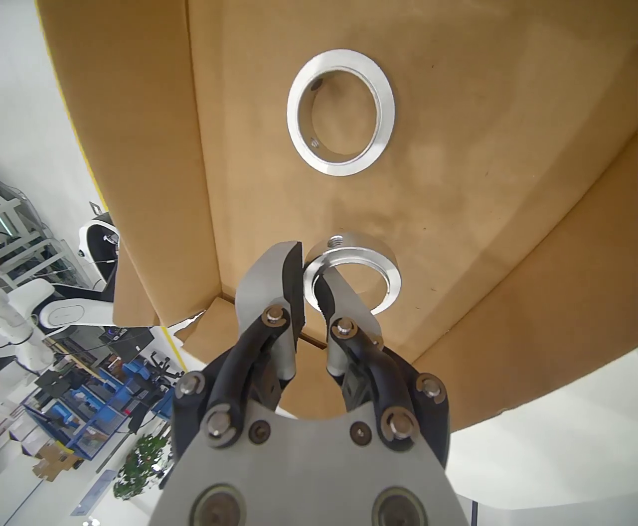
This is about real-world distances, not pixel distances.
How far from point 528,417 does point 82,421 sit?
6210 millimetres

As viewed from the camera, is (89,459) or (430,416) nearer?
(430,416)

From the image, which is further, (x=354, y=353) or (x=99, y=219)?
(x=99, y=219)

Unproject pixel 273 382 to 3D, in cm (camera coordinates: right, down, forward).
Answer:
(-1.4, 4.3, 8.7)

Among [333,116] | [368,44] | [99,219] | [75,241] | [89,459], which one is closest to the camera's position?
[368,44]

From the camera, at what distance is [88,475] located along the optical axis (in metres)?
3.76

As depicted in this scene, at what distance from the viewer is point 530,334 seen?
99 mm

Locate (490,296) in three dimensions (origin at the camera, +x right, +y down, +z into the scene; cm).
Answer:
(10.2, 1.7, 13.2)

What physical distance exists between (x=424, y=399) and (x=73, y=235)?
11.107 feet

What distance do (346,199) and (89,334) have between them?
4491mm

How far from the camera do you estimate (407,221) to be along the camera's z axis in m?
0.13

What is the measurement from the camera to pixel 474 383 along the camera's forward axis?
123 mm

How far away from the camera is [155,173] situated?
148 mm

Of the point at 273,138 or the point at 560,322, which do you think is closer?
the point at 560,322

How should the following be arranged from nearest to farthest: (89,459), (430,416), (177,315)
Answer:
(430,416)
(177,315)
(89,459)

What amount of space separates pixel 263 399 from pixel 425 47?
0.14 m

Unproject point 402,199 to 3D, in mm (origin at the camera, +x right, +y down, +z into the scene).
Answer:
(48, -35, 124)

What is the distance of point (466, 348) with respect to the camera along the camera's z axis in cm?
13.8

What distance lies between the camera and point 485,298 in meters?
0.14

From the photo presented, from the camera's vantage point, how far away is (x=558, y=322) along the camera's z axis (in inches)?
3.43

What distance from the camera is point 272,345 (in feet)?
0.28

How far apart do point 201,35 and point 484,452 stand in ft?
1.41

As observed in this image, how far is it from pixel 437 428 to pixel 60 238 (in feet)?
12.55
